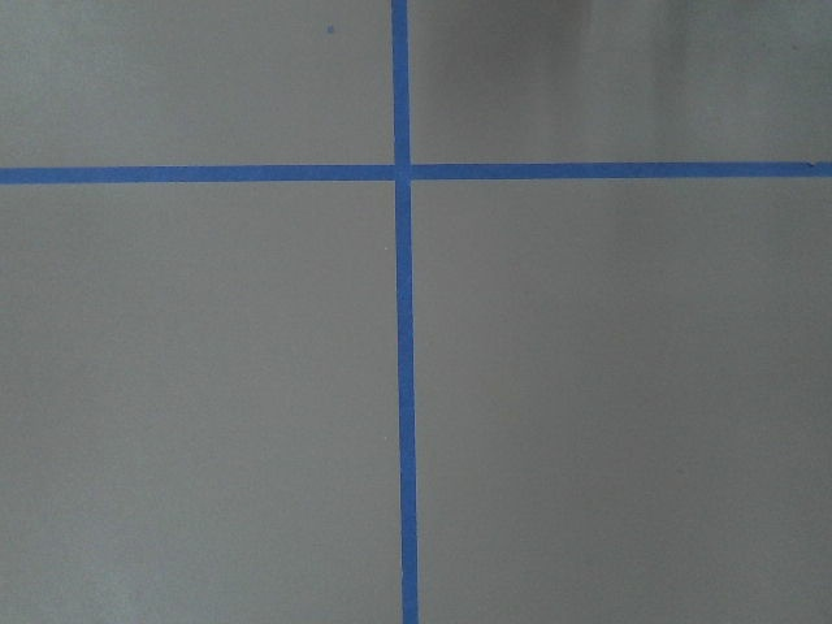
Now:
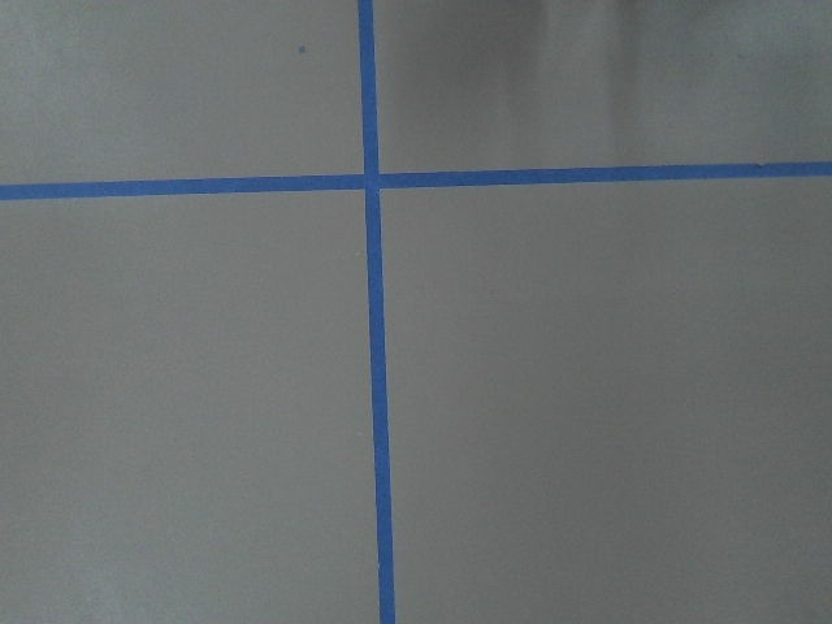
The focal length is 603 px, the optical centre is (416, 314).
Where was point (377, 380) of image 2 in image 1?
[404, 382]
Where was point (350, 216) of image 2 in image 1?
[379, 209]
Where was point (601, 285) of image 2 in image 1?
[641, 287]
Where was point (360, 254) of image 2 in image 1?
[389, 249]
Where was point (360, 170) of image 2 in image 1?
[391, 161]
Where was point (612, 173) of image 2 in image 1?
[656, 169]
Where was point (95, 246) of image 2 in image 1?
[109, 235]
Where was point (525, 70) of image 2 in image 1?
[568, 57]
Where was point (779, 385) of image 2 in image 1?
[822, 395]
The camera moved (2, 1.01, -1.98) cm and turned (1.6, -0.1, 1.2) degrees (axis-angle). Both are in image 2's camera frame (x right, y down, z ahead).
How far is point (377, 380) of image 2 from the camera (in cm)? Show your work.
Match in image 1: (404, 382)
Lens distortion: small
Without the rotation = (404, 382) rotated by (-1.6, 0.1, -1.2) degrees = (407, 399)
Shift in x = 407 - 377 = 30 px
Pixels from centre = 407 - 416 = -9 px
Depth = (focal length · move right - pixels from centre · move ahead) / shift = (603 · 2 - (-9) · (-1.98)) / 30 = (1206 - 17.82) / 30 = 1188.18 / 30 = 39.6 cm
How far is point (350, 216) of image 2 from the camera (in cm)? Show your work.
Match in image 1: (379, 209)
Lens distortion: small
Without the rotation = (379, 209) rotated by (-1.6, 0.1, -1.2) degrees = (378, 227)
Shift in x = 378 - 350 = 28 px
Pixels from centre = 378 - 416 = -38 px
Depth = (focal length · move right - pixels from centre · move ahead) / shift = (603 · 2 - (-38) · (-1.98)) / 28 = (1206 - 75.24) / 28 = 1130.76 / 28 = 40.4 cm
